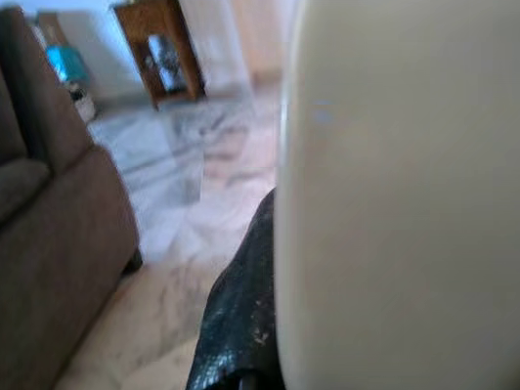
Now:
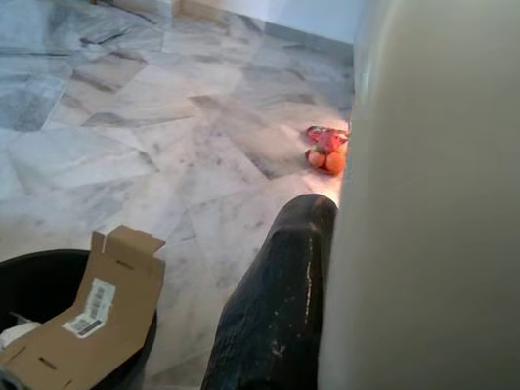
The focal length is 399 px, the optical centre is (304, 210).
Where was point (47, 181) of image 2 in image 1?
[218, 231]
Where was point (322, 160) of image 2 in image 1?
hidden
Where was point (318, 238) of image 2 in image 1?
moved
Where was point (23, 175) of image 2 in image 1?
[202, 232]
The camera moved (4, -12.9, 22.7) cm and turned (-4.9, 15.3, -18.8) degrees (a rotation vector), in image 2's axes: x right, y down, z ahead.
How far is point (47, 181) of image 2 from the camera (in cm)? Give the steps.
Same point in image 1: (218, 231)
Lens distortion: small
Corrected for the turn = (218, 231) rotated by (4.9, -15.3, 18.8) degrees = (102, 147)
Disparity in x = 102 − 47 = 55 px
Pixels from centre = 102 − 304 = -202 px
Depth = (focal length × move right − pixels from centre × move ahead) ÷ disparity = (399 × 4 − (-202) × 22.7) ÷ 55 = (1596 − (-4585.4)) ÷ 55 = 6181.4 ÷ 55 = 112.4 cm
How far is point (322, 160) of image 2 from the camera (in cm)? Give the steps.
Same point in image 1: hidden, so can't triangulate
Depth by eye ≈ 142.3 cm
